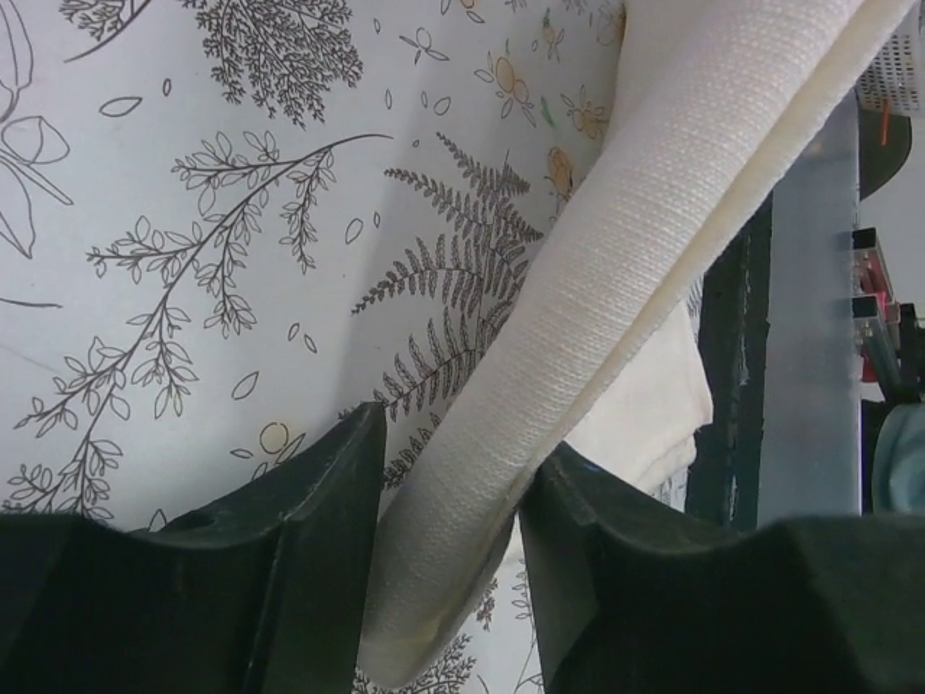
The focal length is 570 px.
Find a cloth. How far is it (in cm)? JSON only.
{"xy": [759, 73], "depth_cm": 9.7}
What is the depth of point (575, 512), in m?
0.08
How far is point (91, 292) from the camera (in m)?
0.11
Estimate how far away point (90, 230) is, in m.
0.11
